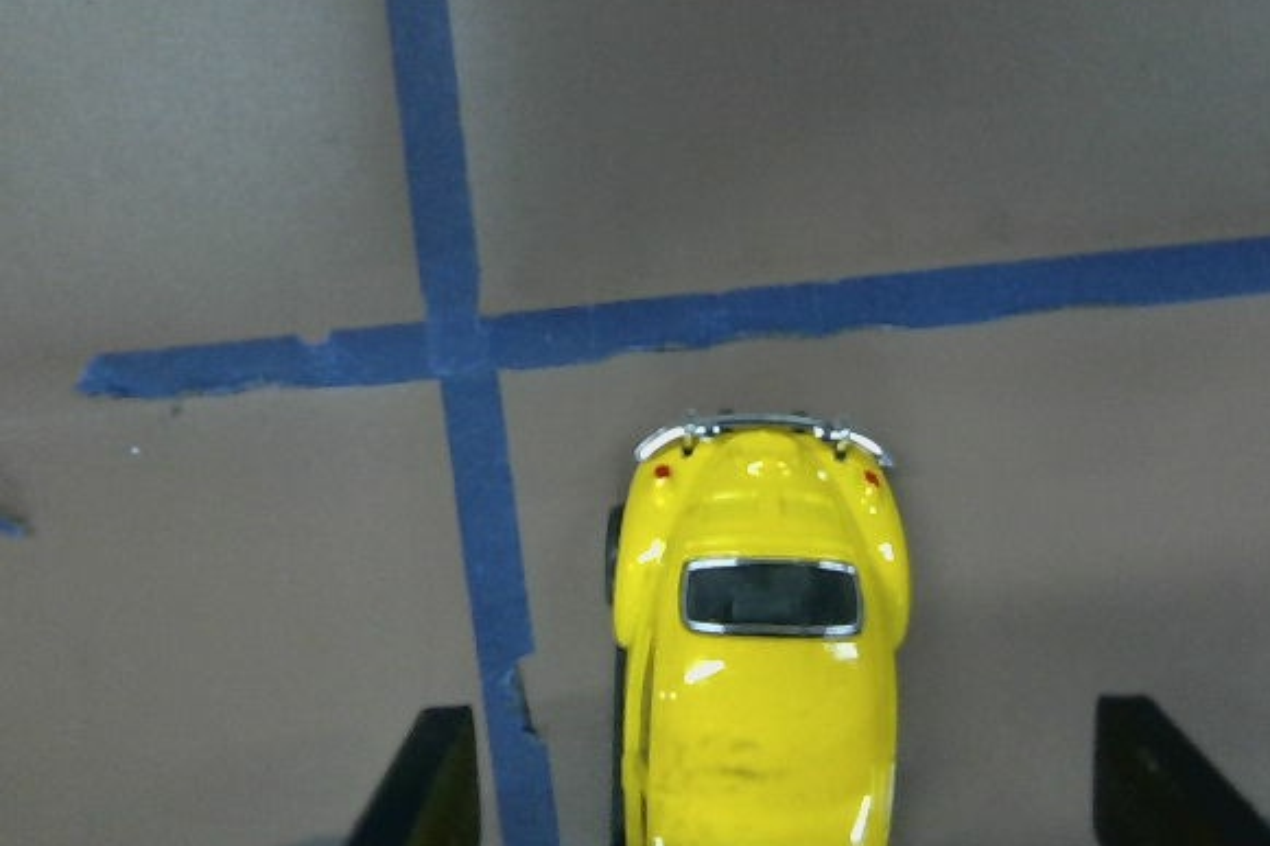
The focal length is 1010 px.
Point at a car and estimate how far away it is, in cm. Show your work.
Location: (755, 565)
Edges: (617, 647), (899, 647)
Span in pixels = 899 - 617 = 282 px
Actual span ≈ 4.3 cm
Distance from the camera = focal length · actual span / span in pixels = 1010 · 4.3 / 282 = 15.4 cm
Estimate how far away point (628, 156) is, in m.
0.168
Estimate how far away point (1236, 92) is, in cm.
16.9
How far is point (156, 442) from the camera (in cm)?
17.1
